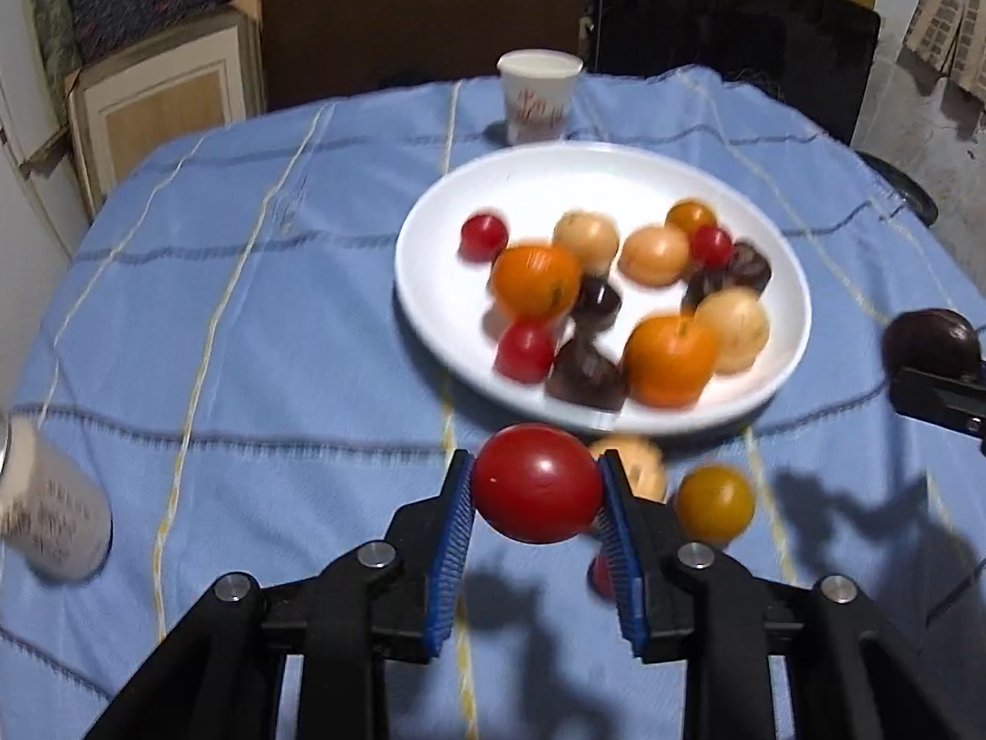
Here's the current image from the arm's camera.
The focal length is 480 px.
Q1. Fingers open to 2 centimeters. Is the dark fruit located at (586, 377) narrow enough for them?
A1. No.

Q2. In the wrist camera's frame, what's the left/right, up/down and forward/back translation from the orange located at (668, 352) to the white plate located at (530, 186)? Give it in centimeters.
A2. 6.6 to the left / 12.5 up / 13.5 forward

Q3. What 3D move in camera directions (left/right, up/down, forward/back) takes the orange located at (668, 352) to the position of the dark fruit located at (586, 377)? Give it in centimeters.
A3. 4.0 to the left / 1.1 down / 0.7 back

